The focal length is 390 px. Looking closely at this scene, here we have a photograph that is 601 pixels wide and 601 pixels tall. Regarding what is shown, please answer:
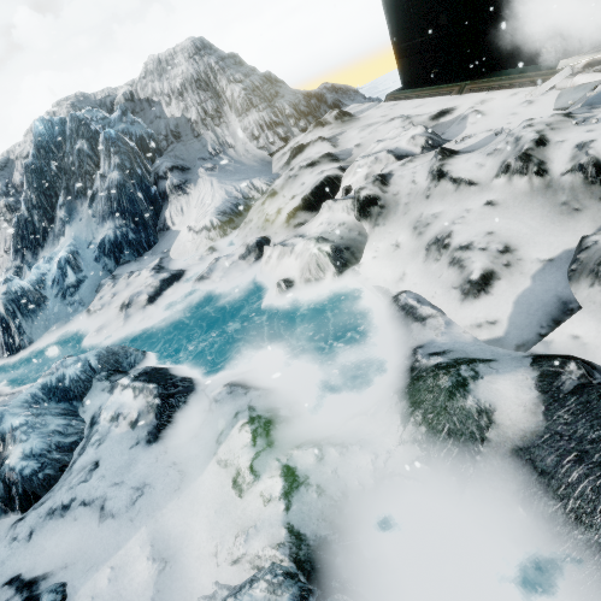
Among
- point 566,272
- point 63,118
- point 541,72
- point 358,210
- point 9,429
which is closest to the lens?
point 566,272

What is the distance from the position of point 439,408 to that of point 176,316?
5.87m

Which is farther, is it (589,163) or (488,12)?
(488,12)

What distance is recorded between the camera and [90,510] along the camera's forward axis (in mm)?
4453

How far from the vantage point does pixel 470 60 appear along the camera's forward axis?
9.95 meters

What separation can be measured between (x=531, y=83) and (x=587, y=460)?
8136 millimetres

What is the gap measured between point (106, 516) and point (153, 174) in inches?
461

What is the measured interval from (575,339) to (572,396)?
0.98 metres

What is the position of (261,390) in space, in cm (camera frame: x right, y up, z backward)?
(-52, -115, -509)

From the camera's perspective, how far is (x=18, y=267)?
12.4 meters

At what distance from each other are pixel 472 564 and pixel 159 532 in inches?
112

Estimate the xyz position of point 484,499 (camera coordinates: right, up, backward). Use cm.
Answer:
(147, -159, -338)

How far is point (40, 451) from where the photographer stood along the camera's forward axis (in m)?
5.12

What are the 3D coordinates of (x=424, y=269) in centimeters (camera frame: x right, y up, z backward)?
(173, 47, -560)

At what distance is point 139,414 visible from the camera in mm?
5230

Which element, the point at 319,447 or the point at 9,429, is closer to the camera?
the point at 319,447

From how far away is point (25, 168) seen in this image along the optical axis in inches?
521

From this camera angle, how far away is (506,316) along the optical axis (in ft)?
14.6

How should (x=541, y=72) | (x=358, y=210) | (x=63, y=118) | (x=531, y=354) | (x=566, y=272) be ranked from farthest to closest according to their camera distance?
(x=63, y=118) > (x=541, y=72) > (x=358, y=210) > (x=566, y=272) > (x=531, y=354)

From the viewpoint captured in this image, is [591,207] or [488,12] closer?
[591,207]

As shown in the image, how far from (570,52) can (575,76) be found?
1375 mm

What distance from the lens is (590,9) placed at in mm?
7117

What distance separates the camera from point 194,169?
526 inches
